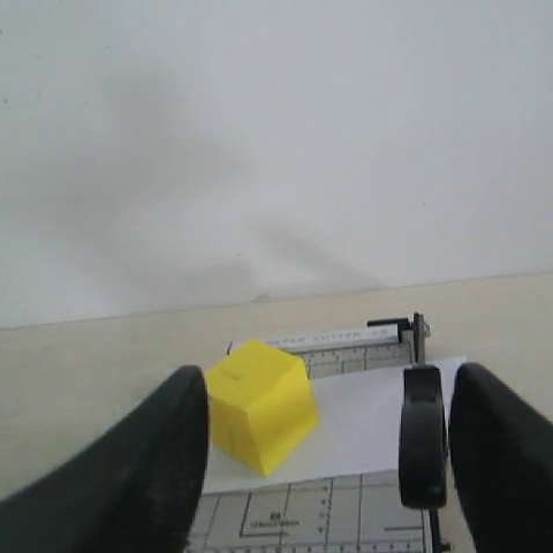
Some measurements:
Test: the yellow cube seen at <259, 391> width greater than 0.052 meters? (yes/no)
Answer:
yes
